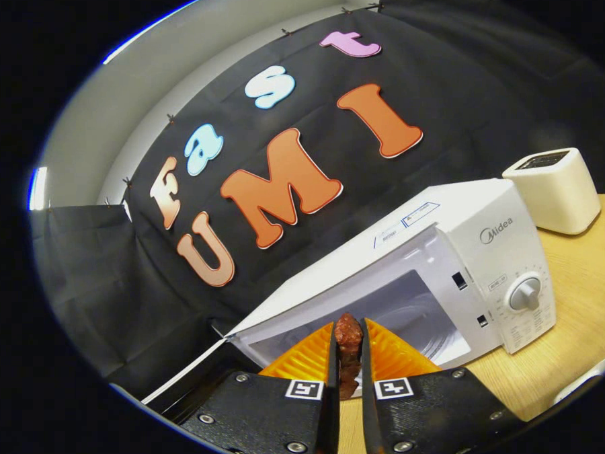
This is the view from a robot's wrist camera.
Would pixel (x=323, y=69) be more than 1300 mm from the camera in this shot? no
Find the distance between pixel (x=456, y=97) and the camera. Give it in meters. 0.416 m
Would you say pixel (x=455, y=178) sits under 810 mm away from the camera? yes
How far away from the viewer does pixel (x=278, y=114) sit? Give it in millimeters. 607 mm
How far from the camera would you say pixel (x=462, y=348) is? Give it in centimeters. 17.8 cm
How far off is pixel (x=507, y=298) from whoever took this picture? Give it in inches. 4.5 in
